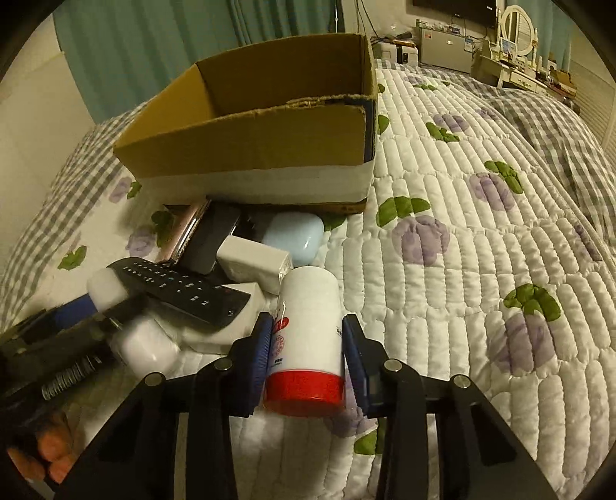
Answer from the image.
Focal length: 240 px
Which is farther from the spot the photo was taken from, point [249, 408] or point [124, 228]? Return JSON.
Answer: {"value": "point [124, 228]"}
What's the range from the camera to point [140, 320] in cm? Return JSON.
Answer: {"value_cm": 13.1}
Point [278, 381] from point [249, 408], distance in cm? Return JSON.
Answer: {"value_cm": 1.9}
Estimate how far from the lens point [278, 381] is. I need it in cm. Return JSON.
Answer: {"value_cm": 7.9}
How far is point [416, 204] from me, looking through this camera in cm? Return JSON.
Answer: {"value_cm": 17.8}
